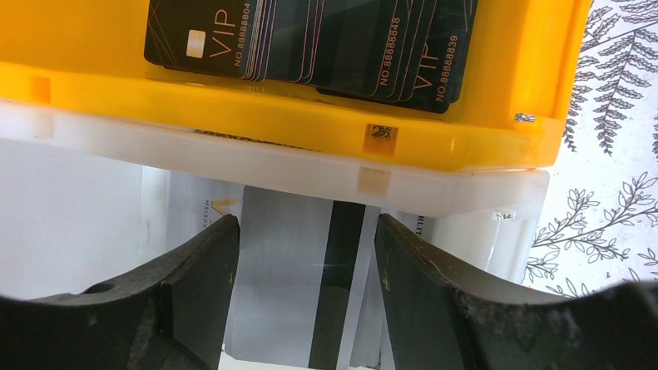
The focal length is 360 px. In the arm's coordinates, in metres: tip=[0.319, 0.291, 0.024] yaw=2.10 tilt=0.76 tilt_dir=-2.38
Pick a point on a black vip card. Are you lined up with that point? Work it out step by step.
Black vip card: pixel (200, 7)
Spot straight below the gripper: (308, 220)
Offset right in the image ≈ -0.045 m
Offset up in the image ≈ 0.089 m
Image right, in the arm's axes = (cos(yaw), sin(yaw)) = (cos(2.10), sin(2.10)) = (-0.505, 0.863)
Image up, in the arm's axes = (-sin(yaw), cos(yaw)) = (-0.863, -0.505)
Move = offset right × image right + offset up × image up = -0.045 × (-0.505, 0.863) + 0.089 × (-0.863, -0.505) = (-0.054, -0.084) m
Goal = tip + move = (0.319, 0.291) + (-0.054, -0.084) = (0.265, 0.207) m
Length of the move = √((-0.054)² + (-0.084)²) = 0.100 m
Lined up (within 0.02 m)? 0.100 ≥ 0.02, so no
